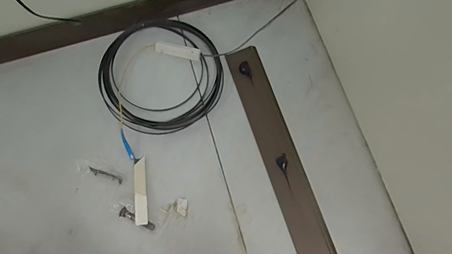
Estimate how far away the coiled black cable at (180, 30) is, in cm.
55.9
